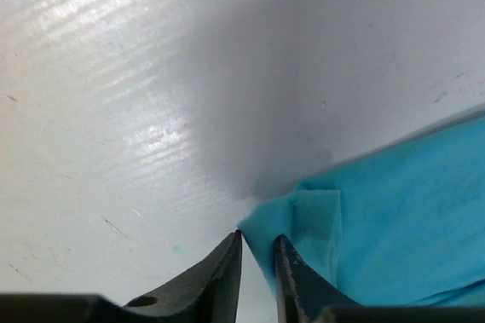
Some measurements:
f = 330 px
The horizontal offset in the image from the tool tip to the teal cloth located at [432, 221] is 9.4 cm to the right.
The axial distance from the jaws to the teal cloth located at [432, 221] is 2.7 cm.
